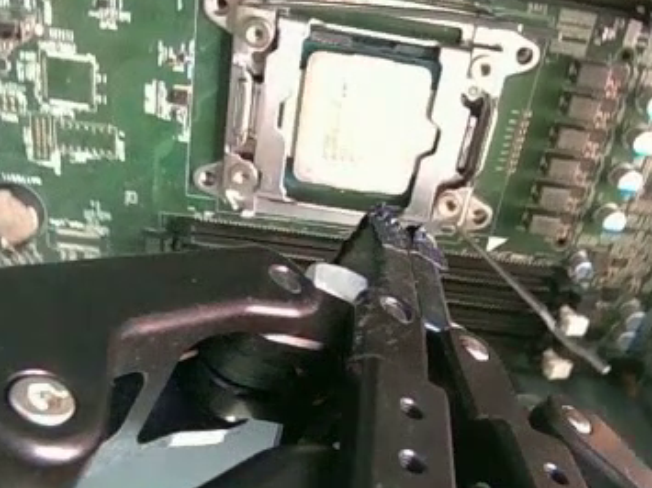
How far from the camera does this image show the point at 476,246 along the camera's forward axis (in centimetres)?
25.8

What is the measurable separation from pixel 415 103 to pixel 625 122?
0.070m

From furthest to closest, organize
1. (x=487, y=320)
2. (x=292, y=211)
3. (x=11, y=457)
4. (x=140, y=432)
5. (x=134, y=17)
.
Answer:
1. (x=487, y=320)
2. (x=292, y=211)
3. (x=134, y=17)
4. (x=140, y=432)
5. (x=11, y=457)

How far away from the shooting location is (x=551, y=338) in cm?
26.5

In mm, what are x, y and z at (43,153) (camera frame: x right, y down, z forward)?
(-94, -30, 245)

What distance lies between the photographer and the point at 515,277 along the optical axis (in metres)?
0.265

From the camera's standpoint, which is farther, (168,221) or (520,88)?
(168,221)

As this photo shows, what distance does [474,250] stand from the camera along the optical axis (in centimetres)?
26.2

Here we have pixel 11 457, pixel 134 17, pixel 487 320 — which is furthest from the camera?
pixel 487 320

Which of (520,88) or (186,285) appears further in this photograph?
(520,88)

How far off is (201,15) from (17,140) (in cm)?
7.5

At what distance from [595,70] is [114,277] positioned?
181 mm

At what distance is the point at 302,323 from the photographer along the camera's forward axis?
11.4cm

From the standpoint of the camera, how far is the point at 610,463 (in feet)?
0.342

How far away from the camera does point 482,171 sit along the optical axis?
0.810ft

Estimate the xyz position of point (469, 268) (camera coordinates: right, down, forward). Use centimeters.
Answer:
(5.2, 0.9, 26.4)

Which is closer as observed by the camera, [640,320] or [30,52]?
[30,52]

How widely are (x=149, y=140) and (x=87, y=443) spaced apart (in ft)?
0.613

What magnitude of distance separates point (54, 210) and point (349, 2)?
4.80 inches

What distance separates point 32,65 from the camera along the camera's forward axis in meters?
0.232

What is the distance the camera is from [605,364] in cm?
27.8

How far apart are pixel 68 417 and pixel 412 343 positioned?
2.29 inches

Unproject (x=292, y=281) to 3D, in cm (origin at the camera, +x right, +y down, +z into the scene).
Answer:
(-0.5, 0.6, 11.3)
